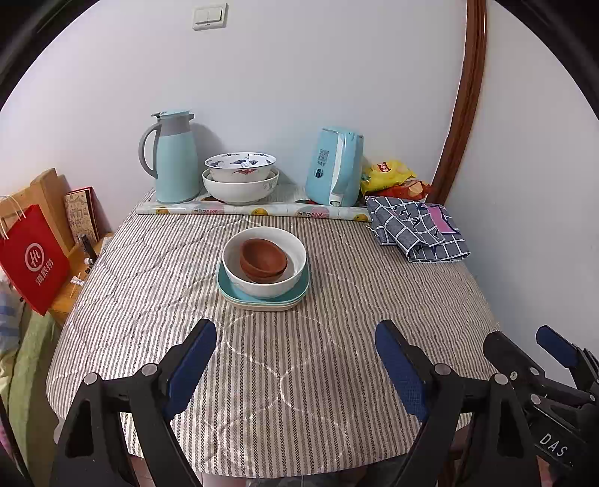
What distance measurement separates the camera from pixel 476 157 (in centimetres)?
52.2

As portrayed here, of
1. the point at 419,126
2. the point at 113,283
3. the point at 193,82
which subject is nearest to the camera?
the point at 113,283

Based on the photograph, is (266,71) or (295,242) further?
(266,71)

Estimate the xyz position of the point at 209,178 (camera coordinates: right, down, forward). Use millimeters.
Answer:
(-222, -209, 534)

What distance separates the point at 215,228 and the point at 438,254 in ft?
1.765

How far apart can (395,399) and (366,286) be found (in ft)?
0.703

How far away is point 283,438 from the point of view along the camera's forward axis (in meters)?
0.214

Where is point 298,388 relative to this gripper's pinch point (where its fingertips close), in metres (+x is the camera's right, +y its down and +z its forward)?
(0.004, 0.130, 0.136)

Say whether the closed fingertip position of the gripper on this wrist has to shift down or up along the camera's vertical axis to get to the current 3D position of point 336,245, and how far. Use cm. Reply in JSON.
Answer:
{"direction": "up", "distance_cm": 6.8}

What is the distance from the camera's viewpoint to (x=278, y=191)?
640mm

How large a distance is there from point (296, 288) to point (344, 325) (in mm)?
97

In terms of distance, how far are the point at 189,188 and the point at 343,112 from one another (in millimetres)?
481

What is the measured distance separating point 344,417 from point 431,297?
0.303m

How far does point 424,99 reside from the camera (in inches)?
20.37

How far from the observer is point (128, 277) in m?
0.355

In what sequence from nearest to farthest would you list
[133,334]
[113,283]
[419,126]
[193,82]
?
[133,334] < [113,283] < [193,82] < [419,126]

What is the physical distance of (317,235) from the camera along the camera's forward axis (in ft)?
1.659

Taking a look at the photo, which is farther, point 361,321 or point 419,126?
point 419,126

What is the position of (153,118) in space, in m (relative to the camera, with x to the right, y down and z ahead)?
(-0.418, -0.416, 0.484)

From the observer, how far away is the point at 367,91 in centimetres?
51.3

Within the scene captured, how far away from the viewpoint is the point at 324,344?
0.316 meters

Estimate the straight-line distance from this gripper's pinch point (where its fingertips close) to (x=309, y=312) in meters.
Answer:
0.232

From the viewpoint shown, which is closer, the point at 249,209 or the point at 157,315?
the point at 157,315

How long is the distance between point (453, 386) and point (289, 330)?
0.284m

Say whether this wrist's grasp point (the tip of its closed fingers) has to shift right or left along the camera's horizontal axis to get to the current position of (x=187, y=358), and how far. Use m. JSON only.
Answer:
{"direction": "left", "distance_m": 0.044}

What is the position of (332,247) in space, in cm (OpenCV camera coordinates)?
(7.6, -2.8, 48.3)

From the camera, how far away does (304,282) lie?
1.138 ft
